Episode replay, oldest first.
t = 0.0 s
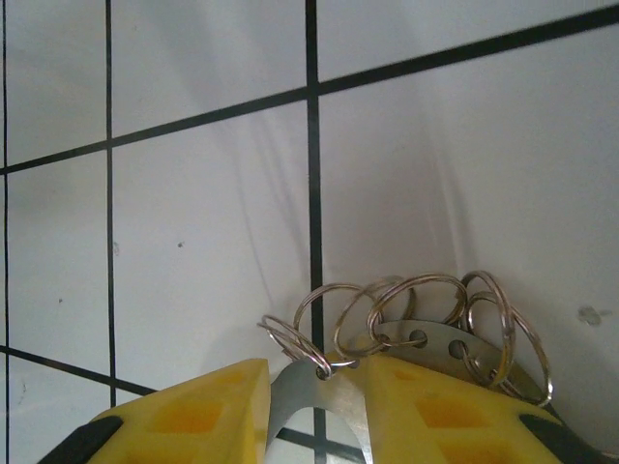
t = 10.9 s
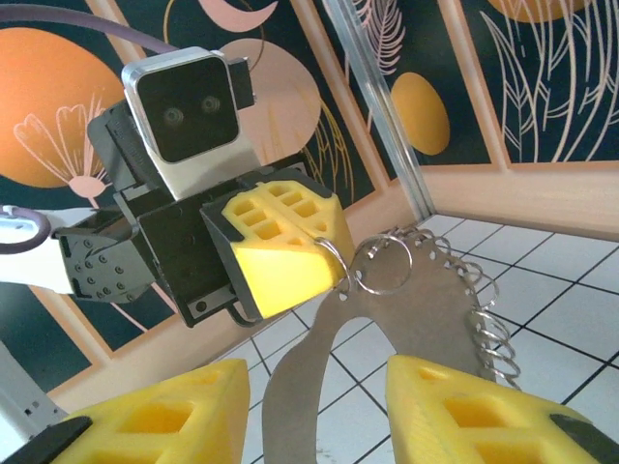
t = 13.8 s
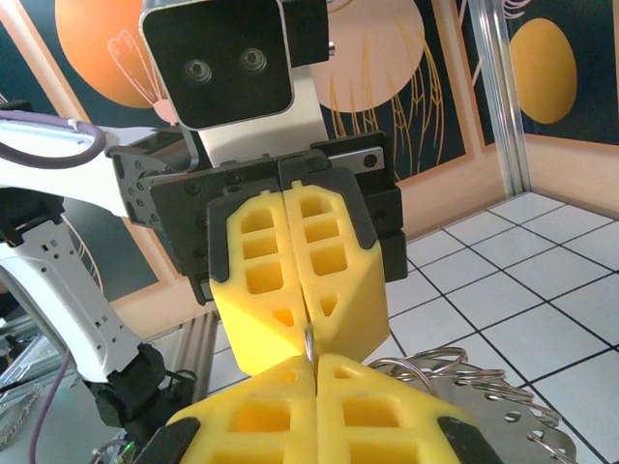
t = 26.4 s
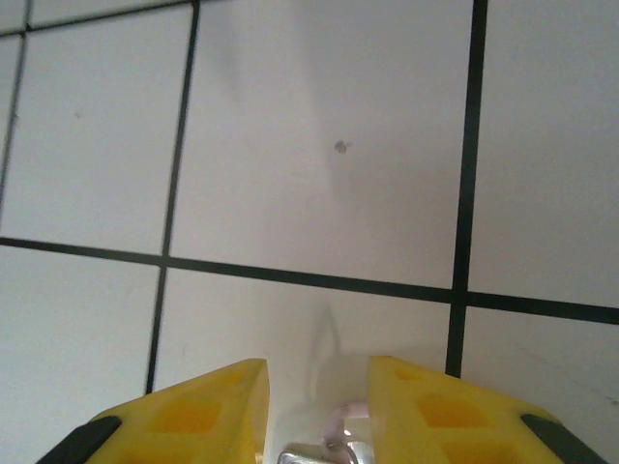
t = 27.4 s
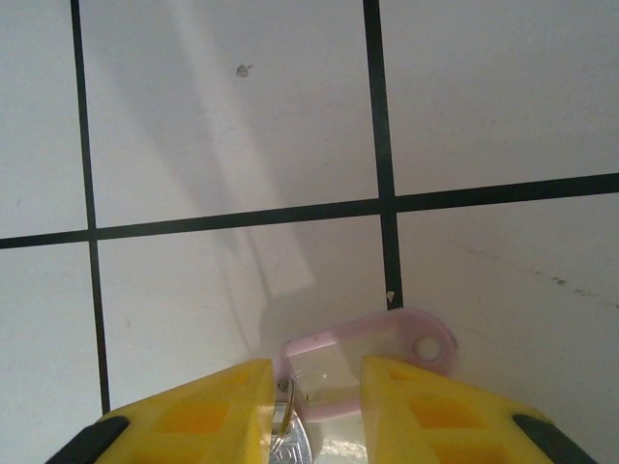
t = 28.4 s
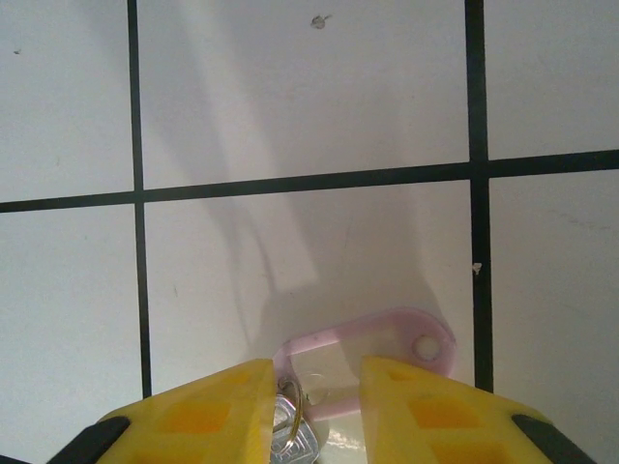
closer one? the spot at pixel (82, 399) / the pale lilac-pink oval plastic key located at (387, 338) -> pale lilac-pink oval plastic key located at (387, 338)
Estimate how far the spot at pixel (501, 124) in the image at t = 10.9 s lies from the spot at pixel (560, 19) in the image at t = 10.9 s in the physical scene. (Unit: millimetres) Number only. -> 179
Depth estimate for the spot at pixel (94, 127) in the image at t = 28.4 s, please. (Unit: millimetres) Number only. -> 128
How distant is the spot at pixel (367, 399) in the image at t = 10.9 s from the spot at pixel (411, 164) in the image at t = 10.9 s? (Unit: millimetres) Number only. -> 573
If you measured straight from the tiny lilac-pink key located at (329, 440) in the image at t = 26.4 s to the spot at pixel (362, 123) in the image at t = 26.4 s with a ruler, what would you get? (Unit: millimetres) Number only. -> 95
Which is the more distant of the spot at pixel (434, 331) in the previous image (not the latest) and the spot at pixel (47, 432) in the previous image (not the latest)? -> spot at pixel (47, 432) in the previous image (not the latest)
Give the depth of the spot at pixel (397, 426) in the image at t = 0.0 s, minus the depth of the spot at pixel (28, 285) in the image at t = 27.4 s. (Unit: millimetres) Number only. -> -80
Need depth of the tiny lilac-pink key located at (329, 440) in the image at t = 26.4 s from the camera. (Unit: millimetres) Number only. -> 111
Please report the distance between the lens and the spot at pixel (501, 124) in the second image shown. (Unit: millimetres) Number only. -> 624
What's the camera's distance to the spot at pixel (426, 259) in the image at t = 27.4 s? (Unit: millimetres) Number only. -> 90
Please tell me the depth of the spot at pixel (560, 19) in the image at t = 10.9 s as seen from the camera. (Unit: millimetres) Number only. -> 465
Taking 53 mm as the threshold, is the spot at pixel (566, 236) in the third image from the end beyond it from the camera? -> yes
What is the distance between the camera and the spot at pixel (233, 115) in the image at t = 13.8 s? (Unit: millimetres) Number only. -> 142
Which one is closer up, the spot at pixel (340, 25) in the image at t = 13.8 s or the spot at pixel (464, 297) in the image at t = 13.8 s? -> spot at pixel (464, 297) in the image at t = 13.8 s
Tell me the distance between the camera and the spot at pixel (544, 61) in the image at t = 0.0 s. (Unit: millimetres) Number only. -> 79
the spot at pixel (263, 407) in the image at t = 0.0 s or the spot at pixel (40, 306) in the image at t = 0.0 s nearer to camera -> spot at pixel (263, 407) in the image at t = 0.0 s
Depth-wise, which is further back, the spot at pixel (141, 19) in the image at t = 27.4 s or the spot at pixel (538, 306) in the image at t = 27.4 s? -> spot at pixel (141, 19) in the image at t = 27.4 s
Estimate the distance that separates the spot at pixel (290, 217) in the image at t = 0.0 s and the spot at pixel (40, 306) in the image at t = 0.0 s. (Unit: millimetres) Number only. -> 158
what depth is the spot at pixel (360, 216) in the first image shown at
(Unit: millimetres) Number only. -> 101
